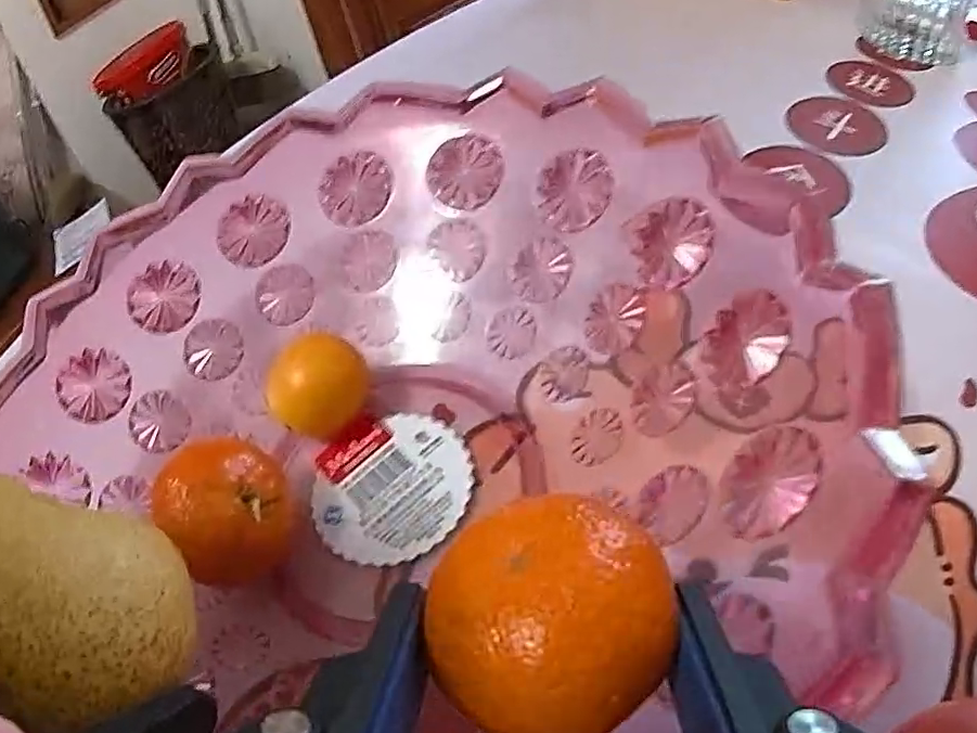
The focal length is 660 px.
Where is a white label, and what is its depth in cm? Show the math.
Pixel: (398, 490)
Opposite edges: (316, 533), (467, 451)
Span in pixels = sqrt((467 - 316)^2 + (533 - 451)^2) = 172 px
True span ≈ 5.5 cm
Distance = focal length * true span / span in pixels = 660 * 5.5 / 172 = 21.1 cm
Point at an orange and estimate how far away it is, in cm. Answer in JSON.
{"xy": [552, 620], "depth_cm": 9.6}
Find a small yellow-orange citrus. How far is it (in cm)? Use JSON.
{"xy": [317, 384], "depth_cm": 20.1}
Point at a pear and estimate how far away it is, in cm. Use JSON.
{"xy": [51, 604], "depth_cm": 9.3}
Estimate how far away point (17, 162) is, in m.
1.024
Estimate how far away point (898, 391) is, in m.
0.129
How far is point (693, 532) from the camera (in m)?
0.158
